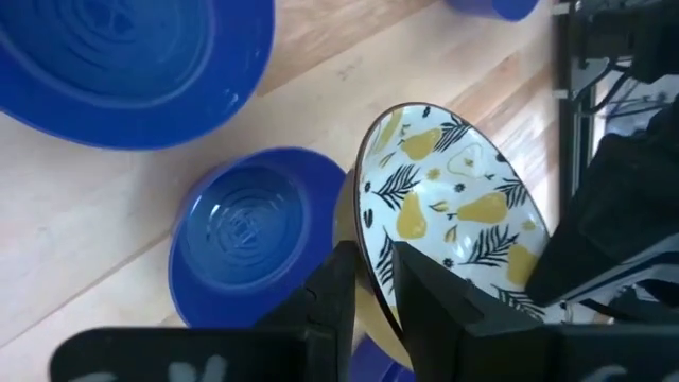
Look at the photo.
[INFO] the top patterned bowl at (439, 197) lateral displacement: right by 39 mm
[INFO] the blue bowl at (131, 73) depth (from camera): 164 mm
[INFO] the blue bowl at (131, 73) height off gripper centerline, wrist view: up by 51 mm
[INFO] end effector to the top patterned bowl at (439, 197) axial: 66 mm
